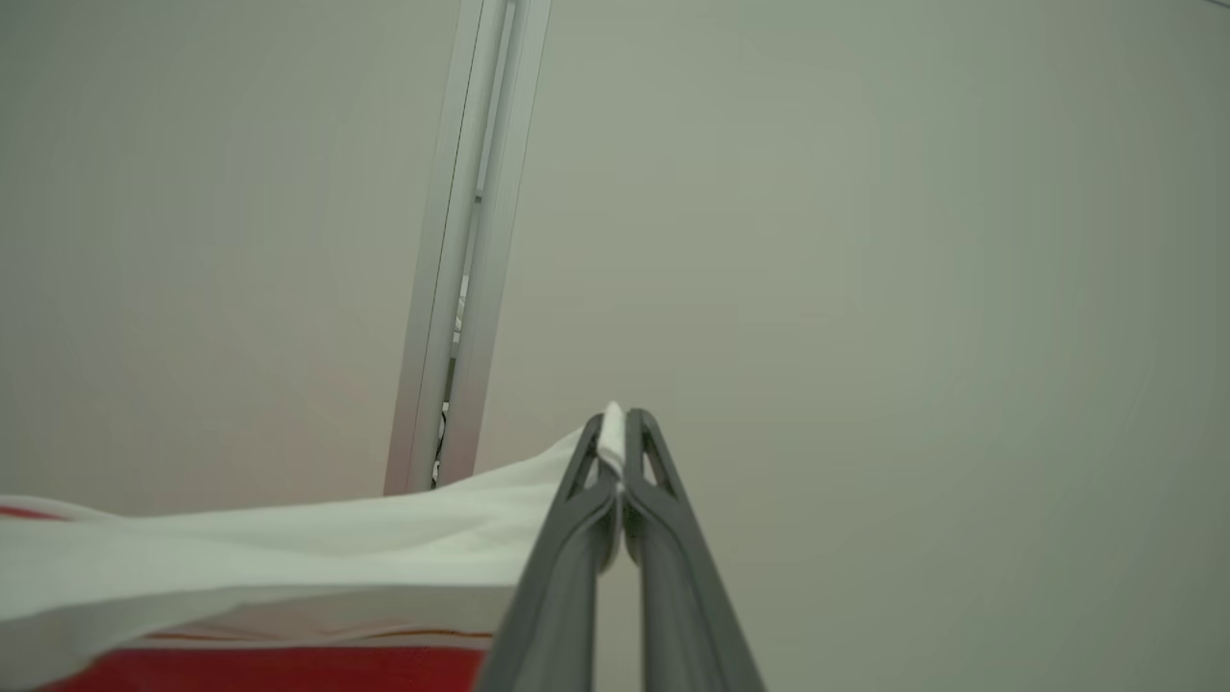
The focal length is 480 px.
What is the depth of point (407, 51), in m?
0.397
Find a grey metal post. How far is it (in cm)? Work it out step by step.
Pixel: (456, 241)
Edges: (420, 239), (509, 254)
Size in the image = sqrt((509 - 420)^2 + (254 - 239)^2) = 90 px
Physical size: about 7.6 cm
Distance = focal length * physical size / size in the image = 480 * 7.6 / 90 = 40.5 cm
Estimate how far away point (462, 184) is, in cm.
40.1
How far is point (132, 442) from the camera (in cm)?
39.3
